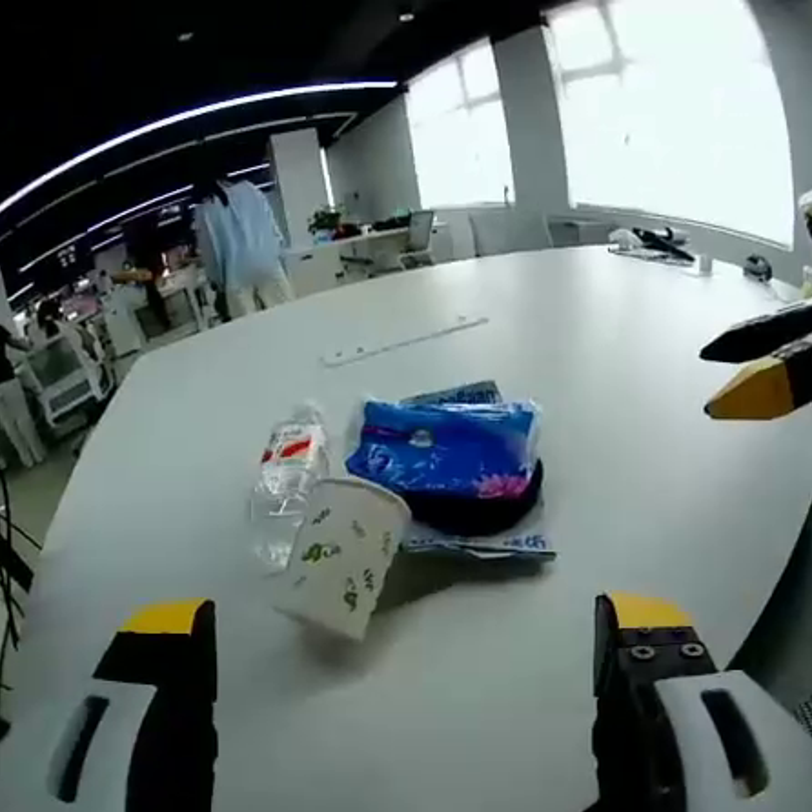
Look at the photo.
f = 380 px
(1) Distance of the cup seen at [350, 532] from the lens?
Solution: 7.7 inches
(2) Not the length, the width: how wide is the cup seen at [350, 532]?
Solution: 2.1 inches
